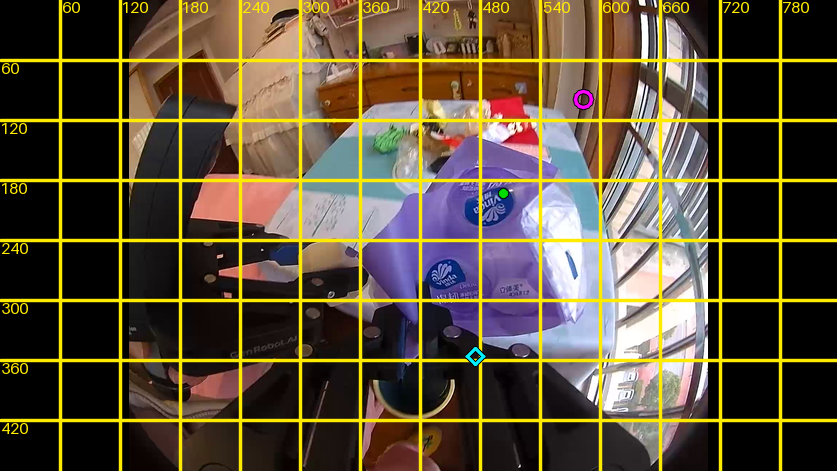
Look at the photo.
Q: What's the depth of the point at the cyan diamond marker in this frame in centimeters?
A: Its depth is about 6.5 cm.
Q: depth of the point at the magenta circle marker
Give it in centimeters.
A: That's 52.3 cm.
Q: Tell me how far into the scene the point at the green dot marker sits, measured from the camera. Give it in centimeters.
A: Estimated at 10.9 cm.
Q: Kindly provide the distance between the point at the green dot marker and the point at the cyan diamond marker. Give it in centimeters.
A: It comes to 8.0 cm.
